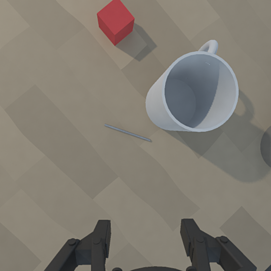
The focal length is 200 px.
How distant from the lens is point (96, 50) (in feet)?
1.020

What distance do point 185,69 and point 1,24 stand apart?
28.0 centimetres

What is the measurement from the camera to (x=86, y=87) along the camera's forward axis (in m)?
0.312

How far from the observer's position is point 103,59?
1.025 ft

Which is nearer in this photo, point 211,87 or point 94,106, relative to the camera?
point 211,87

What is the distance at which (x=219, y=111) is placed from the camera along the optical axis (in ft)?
0.807

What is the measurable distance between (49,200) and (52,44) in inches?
9.55

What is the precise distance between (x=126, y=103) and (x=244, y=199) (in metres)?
0.265

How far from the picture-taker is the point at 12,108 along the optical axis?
0.301m

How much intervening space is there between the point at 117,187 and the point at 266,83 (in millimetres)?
312

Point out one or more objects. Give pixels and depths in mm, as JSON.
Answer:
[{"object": "mug", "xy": [194, 92], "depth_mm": 323}, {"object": "block", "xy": [115, 21], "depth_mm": 276}]

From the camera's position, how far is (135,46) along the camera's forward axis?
317mm

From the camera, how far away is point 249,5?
33.4 cm

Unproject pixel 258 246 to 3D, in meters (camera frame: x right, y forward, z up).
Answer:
(0.220, 0.354, -0.199)

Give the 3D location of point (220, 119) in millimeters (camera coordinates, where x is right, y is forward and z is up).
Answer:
(97, 226, 18)

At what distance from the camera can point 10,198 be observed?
12.07 inches

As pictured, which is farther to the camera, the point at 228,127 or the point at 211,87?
the point at 228,127

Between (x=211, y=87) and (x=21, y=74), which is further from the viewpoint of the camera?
(x=21, y=74)
